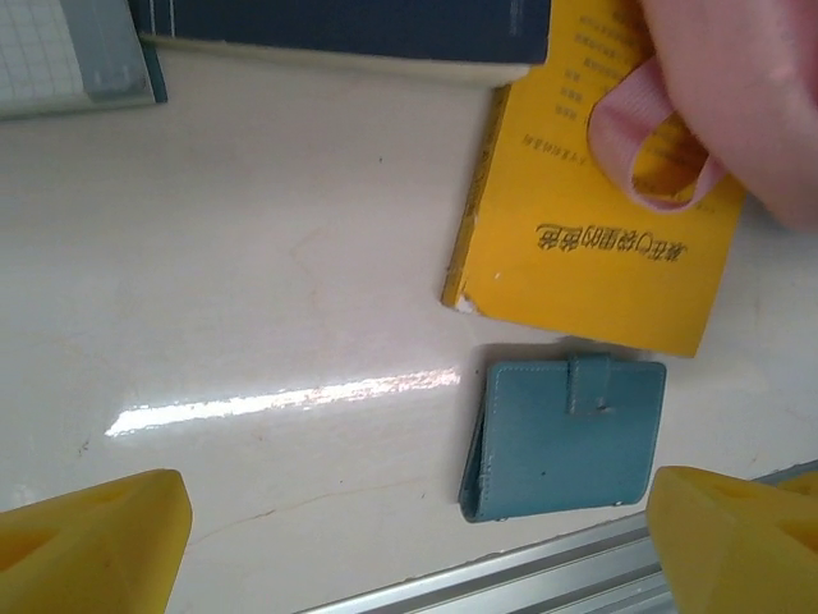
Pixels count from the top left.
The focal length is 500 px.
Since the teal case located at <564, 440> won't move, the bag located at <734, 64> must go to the left in the image to meet it.
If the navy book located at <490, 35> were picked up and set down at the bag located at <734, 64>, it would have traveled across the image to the right.
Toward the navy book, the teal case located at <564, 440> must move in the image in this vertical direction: up.
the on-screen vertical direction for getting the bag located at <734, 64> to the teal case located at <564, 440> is down
